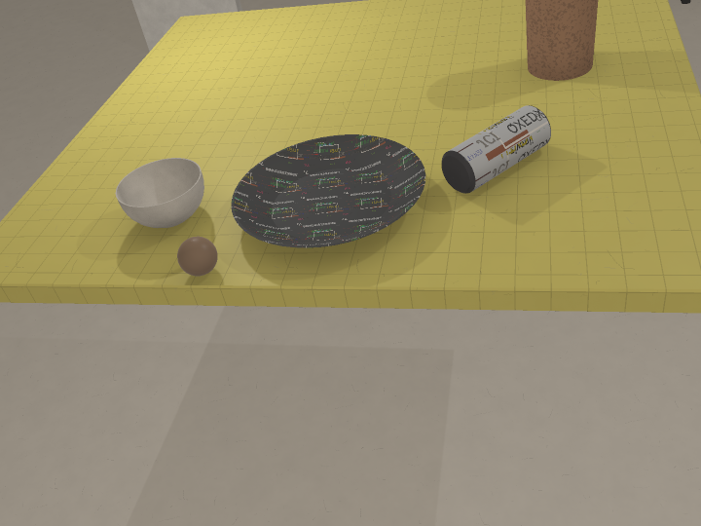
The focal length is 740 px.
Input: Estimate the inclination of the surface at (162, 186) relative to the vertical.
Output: 33 deg
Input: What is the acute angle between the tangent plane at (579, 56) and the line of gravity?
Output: 2 deg
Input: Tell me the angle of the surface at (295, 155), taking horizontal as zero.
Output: 32 deg
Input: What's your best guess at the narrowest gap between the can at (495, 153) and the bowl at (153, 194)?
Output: 28 cm
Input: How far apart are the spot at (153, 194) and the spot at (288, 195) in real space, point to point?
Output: 17 cm
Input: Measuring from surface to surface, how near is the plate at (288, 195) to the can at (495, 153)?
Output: 2 cm
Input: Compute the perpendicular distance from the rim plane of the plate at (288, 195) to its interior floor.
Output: 2 cm
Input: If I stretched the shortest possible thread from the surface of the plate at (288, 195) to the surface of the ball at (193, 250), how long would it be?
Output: 4 cm
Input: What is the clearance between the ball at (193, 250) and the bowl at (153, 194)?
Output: 6 cm
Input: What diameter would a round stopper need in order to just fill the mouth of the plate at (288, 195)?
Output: 22 cm
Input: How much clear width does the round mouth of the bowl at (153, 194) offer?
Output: 10 cm
